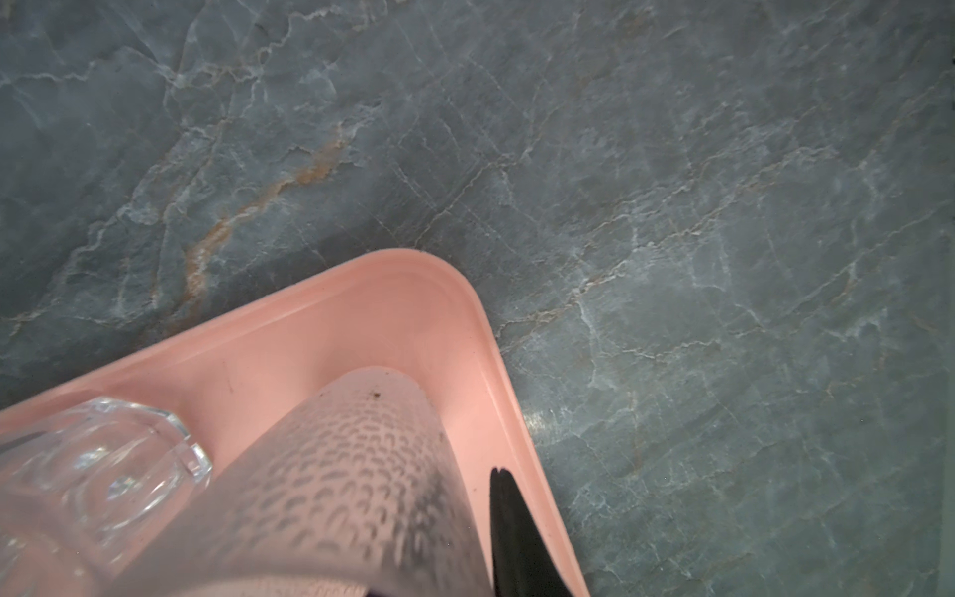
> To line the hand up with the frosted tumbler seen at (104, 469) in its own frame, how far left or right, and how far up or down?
Left: 0.146 meters, down: 0.032 meters.
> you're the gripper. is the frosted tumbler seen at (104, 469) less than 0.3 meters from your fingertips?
Yep.
